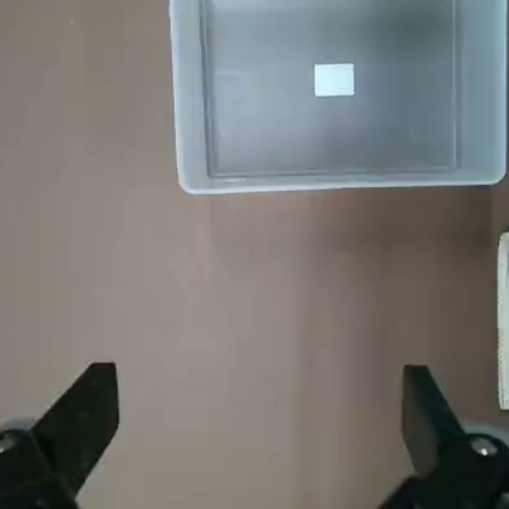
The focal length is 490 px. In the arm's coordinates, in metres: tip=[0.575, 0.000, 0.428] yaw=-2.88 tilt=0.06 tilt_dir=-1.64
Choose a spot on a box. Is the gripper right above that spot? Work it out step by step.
Box: pixel (187, 68)
Spot straight below the gripper: (280, 232)
Gap right in the image ≈ -0.096 m
Gap up in the image ≈ 0.179 m
Image right, in the arm's axes = (cos(yaw), sin(yaw)) = (cos(-2.88), sin(-2.88)) = (-0.966, -0.259)
Image up, in the arm's axes = (-sin(yaw), cos(yaw)) = (0.259, -0.966)
Move = gap right * image right + gap up * image up = -0.096 * (-0.966, -0.259) + 0.179 * (0.259, -0.966) = (0.139, -0.148) m
Goal = tip + move = (0.575, 0.000) + (0.139, -0.148) = (0.714, -0.148) m
Length of the move = sqrt(0.139^2 + (-0.148)^2) = 0.203 m
Lined up (within 0.02 m)? 0.203 >= 0.02, so no
